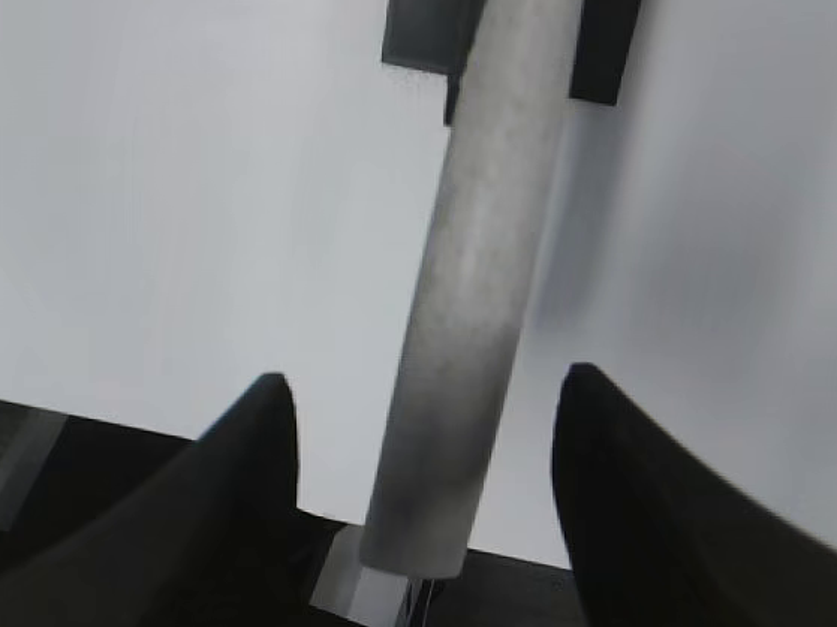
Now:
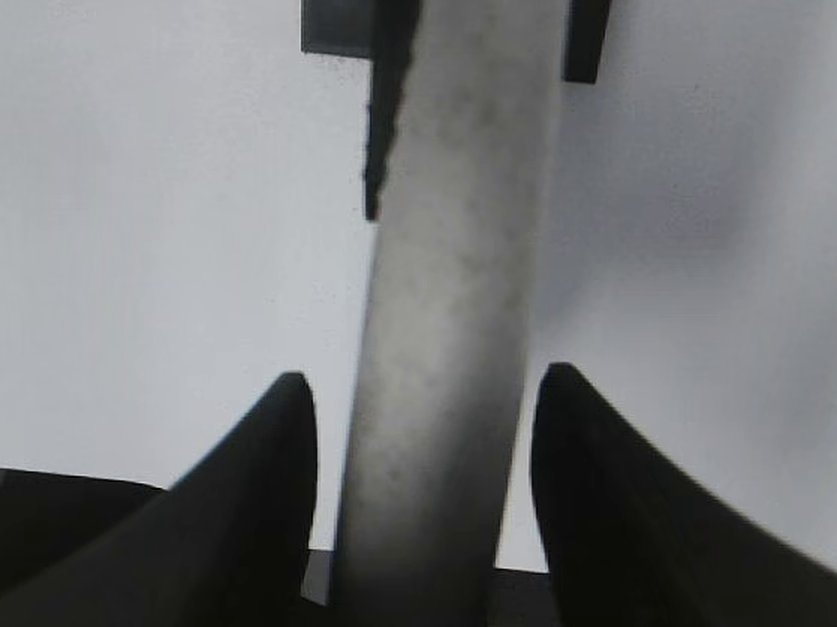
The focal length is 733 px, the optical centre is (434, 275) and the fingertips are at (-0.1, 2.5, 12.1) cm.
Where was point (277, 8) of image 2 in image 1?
[366, 26]
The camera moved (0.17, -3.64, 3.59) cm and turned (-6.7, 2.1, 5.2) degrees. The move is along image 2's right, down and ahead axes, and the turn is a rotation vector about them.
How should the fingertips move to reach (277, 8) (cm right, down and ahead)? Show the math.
Match in image 1: (366, 26)
Lens distortion: small
Corrected for the turn = (366, 26) rotated by (6.7, -2.1, -5.2) degrees = (307, -66)
Disparity in y = -66 - 8 = -74 px
Pixels from centre = -66 - 275 = -341 px
Depth = (focal length × move down - pixels from centre × move ahead) / disparity = (733 × (-3.64) - (-341) × 3.59) / (-74) = (-2668.12 - (-1224.19)) / (-74) = -1443.93 / (-74) = 19.5 cm
Right of the camera = (x - centre x) × depth / focal length = (277 - 434) × 19.5 / 733 = -4.2 cm
Down from the camera = (y - centre y) × depth / focal length = (8 - 275) × 19.5 / 733 = -7.1 cm
From the fingertips = (right, down, depth) - fingertips = (-4.2, -7.1, 19.5) - (-0.1, 2.5, 12.1) = (-4.1, -9.6, 7.4) cm
Between the fingers? no
